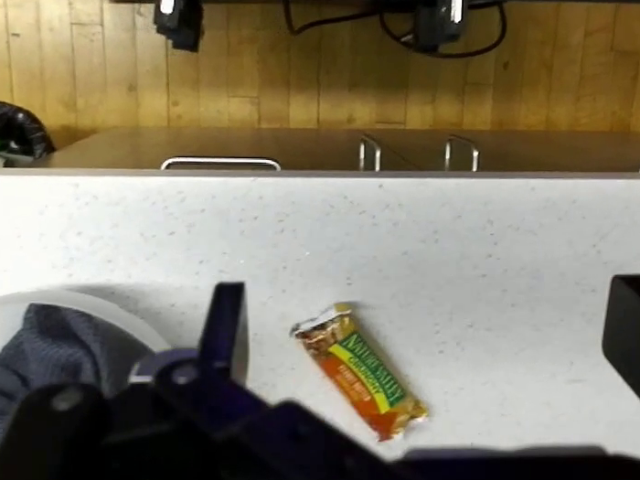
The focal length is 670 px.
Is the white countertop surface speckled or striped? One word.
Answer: Speckled
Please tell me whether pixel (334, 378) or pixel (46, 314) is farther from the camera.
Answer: pixel (334, 378)
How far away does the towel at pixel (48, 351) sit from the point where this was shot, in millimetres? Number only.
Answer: 409
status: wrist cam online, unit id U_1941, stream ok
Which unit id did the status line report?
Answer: U_1941
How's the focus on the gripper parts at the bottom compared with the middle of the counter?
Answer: The gripper parts at the bottom look dark and blurry, while the middle of the counter is clearer.
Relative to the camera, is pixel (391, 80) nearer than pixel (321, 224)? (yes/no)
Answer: no
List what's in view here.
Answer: A wrapped granola bar, a whitish bowl with dark cloth in it, a white countertop, cabinet fronts with metal handles, a wood floor, some black cables and dark gripper parts.
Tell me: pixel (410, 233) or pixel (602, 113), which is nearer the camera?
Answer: pixel (410, 233)
